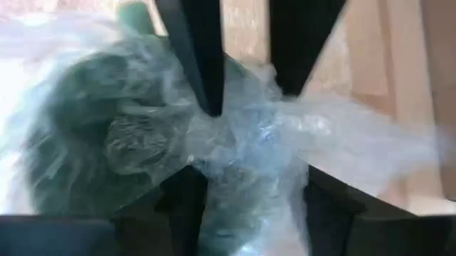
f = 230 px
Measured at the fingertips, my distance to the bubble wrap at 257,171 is 2 centimeters.
